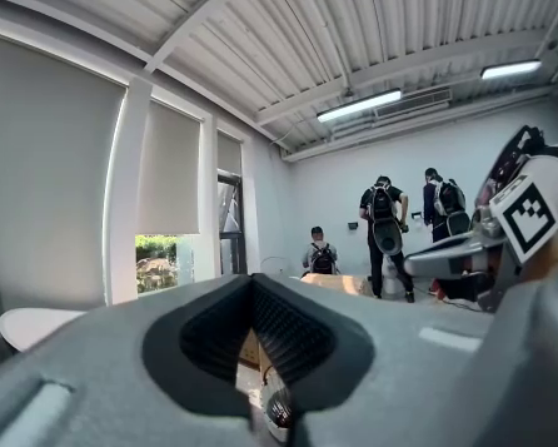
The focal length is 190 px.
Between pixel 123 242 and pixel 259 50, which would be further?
pixel 259 50

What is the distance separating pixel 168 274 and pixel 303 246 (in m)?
2.720

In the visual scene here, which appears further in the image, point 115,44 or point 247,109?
point 247,109

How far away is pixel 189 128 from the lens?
6.216 feet

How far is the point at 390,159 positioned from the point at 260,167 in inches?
94.79

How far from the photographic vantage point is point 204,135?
2018mm

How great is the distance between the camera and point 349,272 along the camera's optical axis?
359.6 centimetres

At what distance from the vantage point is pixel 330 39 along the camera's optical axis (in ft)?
3.765

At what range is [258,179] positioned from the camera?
9.287ft

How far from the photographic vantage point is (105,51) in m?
0.762

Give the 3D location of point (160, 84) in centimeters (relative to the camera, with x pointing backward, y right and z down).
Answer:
(-131.6, -116.2, -135.4)

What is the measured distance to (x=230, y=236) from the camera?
2.629 metres

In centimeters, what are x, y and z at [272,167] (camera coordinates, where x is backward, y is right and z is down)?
(-328.6, -11.1, -100.9)

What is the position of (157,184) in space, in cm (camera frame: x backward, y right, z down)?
(-155.0, -116.5, -33.8)

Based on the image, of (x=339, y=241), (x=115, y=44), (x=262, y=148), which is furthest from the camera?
(x=339, y=241)

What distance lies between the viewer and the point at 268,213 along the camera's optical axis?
301.7cm

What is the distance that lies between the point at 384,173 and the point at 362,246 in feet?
4.572

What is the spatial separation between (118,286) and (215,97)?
215.8 centimetres

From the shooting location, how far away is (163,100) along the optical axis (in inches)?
59.24

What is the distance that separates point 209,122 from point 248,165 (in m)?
0.938

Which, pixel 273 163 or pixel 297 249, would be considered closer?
pixel 273 163

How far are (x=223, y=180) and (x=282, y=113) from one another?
4.234ft

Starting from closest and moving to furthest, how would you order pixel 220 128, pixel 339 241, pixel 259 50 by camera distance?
pixel 259 50 < pixel 220 128 < pixel 339 241
